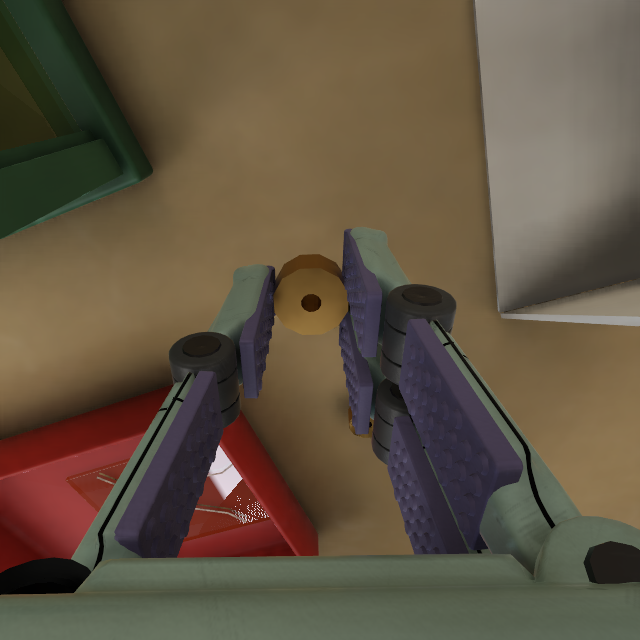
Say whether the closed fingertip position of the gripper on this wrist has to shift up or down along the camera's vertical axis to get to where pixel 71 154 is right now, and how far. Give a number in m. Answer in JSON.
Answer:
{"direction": "up", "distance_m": 0.062}

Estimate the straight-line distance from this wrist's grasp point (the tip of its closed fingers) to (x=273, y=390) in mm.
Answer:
170

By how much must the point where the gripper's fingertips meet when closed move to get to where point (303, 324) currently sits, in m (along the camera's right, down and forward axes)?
(-0.002, 0.003, 0.010)

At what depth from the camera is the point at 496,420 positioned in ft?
0.194

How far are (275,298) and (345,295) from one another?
0.074 feet

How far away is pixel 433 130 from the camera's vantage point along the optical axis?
0.209 meters

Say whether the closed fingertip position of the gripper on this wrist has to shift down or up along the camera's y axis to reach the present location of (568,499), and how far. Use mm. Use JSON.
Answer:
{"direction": "down", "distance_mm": 25}

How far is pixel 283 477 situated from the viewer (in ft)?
1.099

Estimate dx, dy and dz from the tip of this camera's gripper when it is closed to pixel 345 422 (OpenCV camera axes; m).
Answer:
(0.022, 0.077, 0.176)

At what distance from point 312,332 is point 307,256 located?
2.6 cm

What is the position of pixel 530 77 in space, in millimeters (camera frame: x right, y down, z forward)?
(98, -113, 196)

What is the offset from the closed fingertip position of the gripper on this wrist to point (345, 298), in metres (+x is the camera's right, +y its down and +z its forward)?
(0.012, -0.005, 0.005)

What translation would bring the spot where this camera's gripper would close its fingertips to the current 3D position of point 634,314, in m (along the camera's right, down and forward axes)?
(0.102, 0.000, 0.001)

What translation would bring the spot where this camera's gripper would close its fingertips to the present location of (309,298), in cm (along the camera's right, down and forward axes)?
(0.0, -0.6, 1.6)

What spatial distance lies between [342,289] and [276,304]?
0.022 m

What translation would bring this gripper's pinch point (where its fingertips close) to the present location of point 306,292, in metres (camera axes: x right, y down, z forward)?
(-0.001, -0.007, 0.004)

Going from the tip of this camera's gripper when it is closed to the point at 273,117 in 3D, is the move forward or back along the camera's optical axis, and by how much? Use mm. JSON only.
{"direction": "forward", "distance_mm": 74}

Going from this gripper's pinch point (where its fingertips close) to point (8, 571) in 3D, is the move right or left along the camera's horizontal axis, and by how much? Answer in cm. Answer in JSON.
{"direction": "left", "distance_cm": 3.2}

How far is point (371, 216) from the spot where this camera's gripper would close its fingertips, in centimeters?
11.8

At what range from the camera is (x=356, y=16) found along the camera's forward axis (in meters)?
0.185
